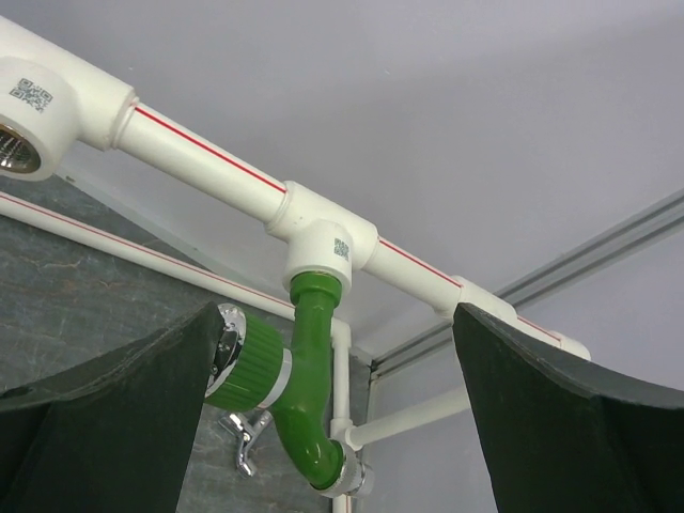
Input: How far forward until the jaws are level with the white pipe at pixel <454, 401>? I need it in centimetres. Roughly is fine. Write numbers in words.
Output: Ten centimetres
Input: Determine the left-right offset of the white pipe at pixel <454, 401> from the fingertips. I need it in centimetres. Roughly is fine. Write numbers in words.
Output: Thirteen centimetres right
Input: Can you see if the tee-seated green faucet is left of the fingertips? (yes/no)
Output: Yes
